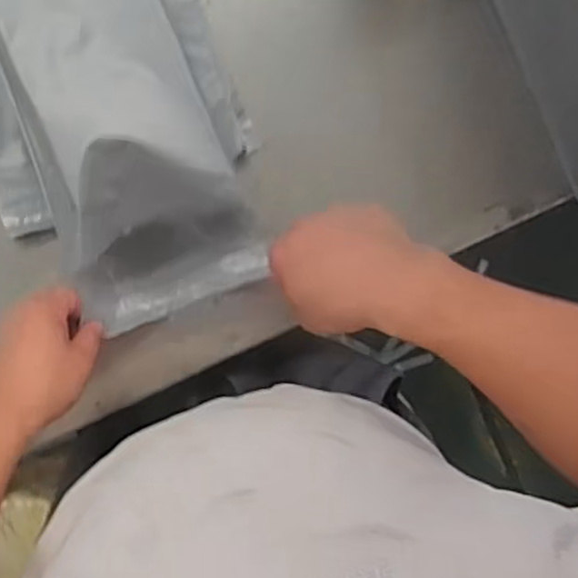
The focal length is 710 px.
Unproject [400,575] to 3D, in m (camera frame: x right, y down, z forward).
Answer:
(0.039, 0.104, 0.262)

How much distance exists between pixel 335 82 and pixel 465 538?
506 millimetres

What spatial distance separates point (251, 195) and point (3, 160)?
229 mm

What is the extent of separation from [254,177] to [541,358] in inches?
12.40

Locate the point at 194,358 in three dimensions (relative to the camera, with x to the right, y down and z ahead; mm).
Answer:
(-91, 66, 658)

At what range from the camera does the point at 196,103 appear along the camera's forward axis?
0.565 m

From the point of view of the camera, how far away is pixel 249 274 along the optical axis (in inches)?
25.79

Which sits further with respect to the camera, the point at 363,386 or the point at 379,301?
the point at 363,386

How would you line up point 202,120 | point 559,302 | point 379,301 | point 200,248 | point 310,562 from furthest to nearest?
point 200,248 → point 202,120 → point 379,301 → point 559,302 → point 310,562

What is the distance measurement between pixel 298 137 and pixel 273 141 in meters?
0.025

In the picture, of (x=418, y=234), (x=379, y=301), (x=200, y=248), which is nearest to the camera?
(x=379, y=301)

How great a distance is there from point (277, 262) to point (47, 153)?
0.203 meters

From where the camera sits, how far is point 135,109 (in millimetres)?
555

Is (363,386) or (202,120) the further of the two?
(363,386)

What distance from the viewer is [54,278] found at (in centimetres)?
63.4

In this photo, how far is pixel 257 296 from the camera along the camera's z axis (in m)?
0.658

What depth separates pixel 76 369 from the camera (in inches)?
20.73

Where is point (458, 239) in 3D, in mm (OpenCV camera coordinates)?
(155, -45, 723)

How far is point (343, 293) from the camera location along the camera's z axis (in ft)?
1.720

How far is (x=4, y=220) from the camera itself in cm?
60.0

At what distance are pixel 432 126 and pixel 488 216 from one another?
0.101 meters

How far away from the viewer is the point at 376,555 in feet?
0.899

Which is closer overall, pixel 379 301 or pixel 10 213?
pixel 379 301
